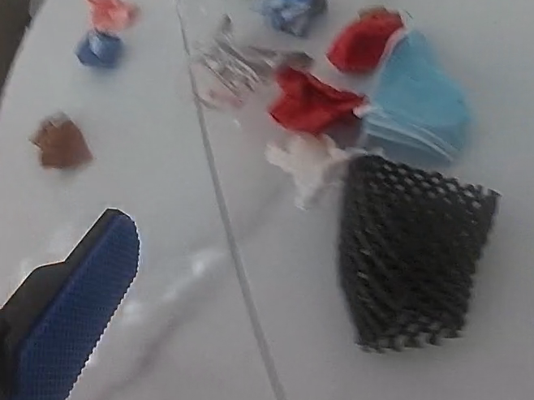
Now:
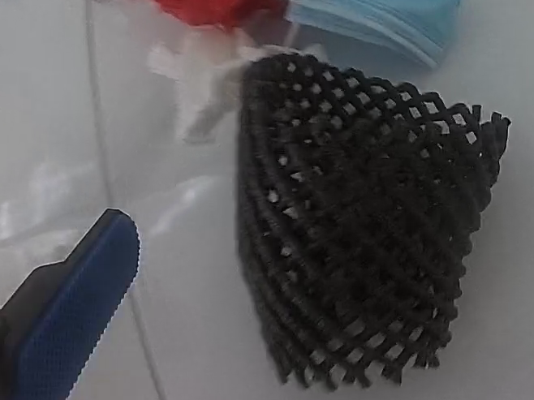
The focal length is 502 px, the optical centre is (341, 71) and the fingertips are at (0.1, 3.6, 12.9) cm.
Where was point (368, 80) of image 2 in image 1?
[412, 171]
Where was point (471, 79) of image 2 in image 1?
[476, 168]
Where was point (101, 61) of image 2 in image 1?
[217, 151]
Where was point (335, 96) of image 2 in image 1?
[397, 181]
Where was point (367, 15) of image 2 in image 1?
[411, 130]
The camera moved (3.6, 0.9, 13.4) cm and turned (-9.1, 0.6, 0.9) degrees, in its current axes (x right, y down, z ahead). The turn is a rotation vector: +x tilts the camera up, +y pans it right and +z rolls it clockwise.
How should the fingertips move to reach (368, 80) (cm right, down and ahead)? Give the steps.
Match in image 1: (412, 171)
Lens distortion: too large to triangulate
Depth by eye ~ 20.2 cm
Right of the camera = (x - centre x) * depth / focal length = (368 - 341) * 20.2 / 502 = 1.1 cm
Down from the camera = (y - centre y) * depth / focal length = (80 - 71) * 20.2 / 502 = 0.4 cm
From the fingertips = (right, down, depth) - fingertips = (1.1, 0.4, 20.2) - (0.1, 3.6, 12.9) = (1.0, -3.2, 7.3) cm
Between the fingers? no
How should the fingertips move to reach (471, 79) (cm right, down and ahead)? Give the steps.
Match in image 1: (476, 168)
Lens distortion: small
Corrected for the turn = (476, 168) rotated by (9.1, -0.6, -0.9) degrees = (469, 85)
Shift in y = 85 - 79 = 6 px, too small to triangulate
Depth by eye ~ 24.2 cm
Right of the camera = (x - centre x) * depth / focal length = (471 - 341) * 24.2 / 502 = 6.3 cm
Down from the camera = (y - centre y) * depth / focal length = (79 - 71) * 24.2 / 502 = 0.4 cm
From the fingertips = (right, down, depth) - fingertips = (6.3, 0.4, 24.2) - (0.1, 3.6, 12.9) = (6.2, -3.2, 11.3) cm
Between the fingers? no
